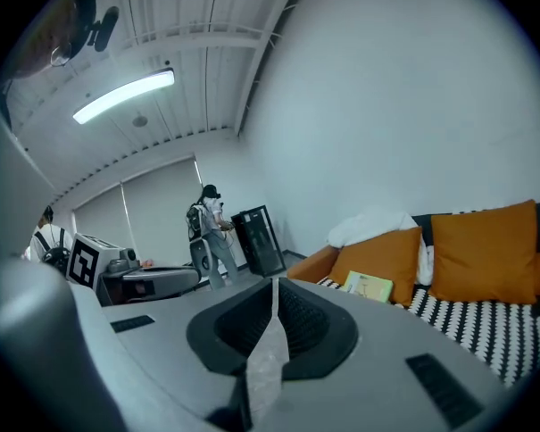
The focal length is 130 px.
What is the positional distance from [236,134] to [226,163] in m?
0.735

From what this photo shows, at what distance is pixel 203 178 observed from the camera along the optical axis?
2.442 meters

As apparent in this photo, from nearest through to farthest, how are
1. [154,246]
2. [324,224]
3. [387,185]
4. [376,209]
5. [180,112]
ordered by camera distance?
[387,185] → [376,209] → [324,224] → [180,112] → [154,246]

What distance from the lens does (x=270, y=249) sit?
197.3cm

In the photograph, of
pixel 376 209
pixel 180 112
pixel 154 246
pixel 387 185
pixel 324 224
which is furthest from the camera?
pixel 154 246

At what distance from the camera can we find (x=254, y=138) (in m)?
2.129

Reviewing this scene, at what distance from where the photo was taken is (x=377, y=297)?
1.486 feet

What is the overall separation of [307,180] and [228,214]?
1.714m

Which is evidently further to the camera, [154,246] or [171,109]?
[154,246]

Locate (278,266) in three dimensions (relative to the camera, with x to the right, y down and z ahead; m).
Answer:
(0.121, 0.777, 1.999)

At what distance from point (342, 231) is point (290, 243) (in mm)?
1412

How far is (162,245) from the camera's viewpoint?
2.279 m

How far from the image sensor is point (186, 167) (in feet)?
8.061

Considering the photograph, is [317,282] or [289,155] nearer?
[317,282]

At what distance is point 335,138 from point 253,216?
1.418 meters

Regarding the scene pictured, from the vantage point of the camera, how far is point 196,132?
2.320m

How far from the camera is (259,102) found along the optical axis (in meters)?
1.601

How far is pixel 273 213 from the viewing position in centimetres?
246.2

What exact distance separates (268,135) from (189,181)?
1843 mm

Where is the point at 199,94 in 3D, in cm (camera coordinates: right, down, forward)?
(-107.9, -182.0, 145.4)

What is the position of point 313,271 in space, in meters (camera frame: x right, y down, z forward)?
(0.301, 0.389, 0.872)

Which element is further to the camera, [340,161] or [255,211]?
[255,211]

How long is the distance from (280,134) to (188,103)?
1.612 meters
